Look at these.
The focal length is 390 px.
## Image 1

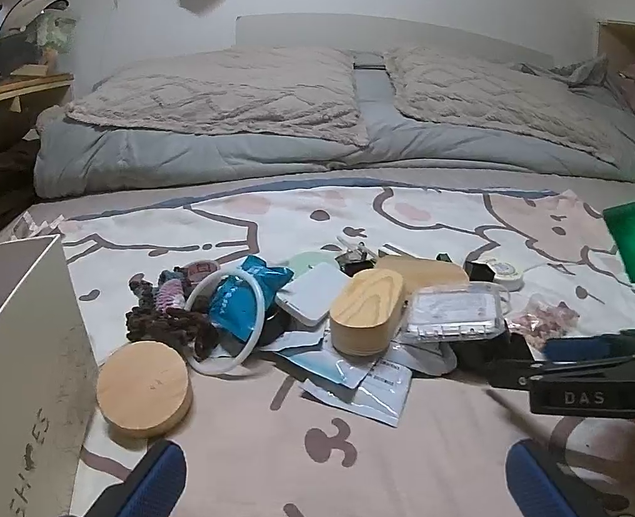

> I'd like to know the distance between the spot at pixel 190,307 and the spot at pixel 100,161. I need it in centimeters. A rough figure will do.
60 centimeters
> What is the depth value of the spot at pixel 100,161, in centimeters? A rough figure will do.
71 centimeters
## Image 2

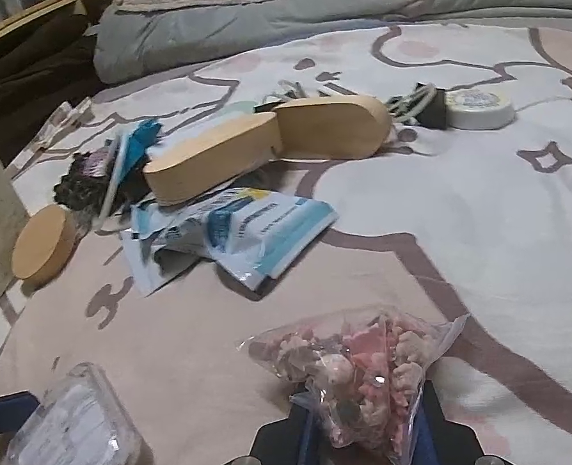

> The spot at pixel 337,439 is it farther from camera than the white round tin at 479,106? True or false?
False
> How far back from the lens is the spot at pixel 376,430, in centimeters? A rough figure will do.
9 centimeters
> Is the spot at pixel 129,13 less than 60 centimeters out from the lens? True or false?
False
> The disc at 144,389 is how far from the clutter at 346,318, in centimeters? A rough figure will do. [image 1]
14 centimeters
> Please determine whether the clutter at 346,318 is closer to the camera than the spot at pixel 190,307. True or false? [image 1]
True
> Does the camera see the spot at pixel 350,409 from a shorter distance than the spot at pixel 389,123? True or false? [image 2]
True
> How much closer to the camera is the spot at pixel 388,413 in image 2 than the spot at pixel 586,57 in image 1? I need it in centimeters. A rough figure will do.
106 centimeters
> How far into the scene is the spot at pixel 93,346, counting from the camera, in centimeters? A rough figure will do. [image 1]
29 centimeters
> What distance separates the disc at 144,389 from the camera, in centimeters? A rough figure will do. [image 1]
22 centimeters
